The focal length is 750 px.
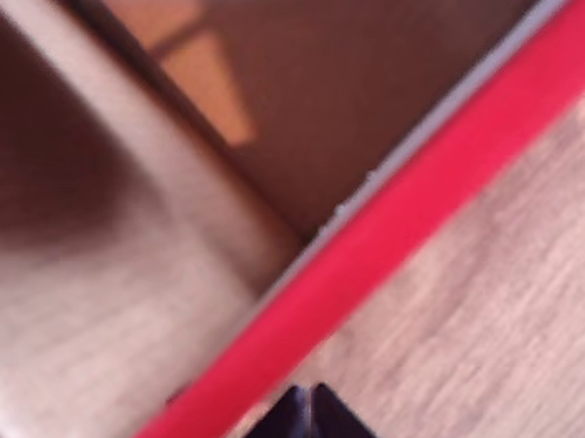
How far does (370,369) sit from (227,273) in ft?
0.206

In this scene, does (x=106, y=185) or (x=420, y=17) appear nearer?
(x=106, y=185)

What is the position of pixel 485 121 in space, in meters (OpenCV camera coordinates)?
(0.018, -0.009, 0.070)

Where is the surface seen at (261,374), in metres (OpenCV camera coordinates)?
(-0.003, 0.017, 0.081)

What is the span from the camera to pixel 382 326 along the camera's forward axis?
18.8 centimetres

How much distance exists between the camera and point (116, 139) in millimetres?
151

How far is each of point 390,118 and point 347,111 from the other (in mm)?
11

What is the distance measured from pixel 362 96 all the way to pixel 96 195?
7.8cm

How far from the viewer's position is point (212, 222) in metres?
0.157

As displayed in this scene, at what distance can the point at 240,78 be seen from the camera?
0.623ft

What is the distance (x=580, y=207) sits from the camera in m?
0.172

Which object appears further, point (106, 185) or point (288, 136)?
point (288, 136)

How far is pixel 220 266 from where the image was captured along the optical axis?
144mm

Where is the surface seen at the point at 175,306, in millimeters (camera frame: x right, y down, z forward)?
(-19, 14, 121)

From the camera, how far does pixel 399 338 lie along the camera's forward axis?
18.6cm

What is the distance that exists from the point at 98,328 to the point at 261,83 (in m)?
0.100

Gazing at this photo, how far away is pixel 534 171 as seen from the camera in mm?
175

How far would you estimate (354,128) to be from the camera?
7.19 inches

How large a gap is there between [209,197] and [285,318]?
9.0cm

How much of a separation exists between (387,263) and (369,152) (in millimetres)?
109

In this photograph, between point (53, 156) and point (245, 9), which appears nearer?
point (53, 156)
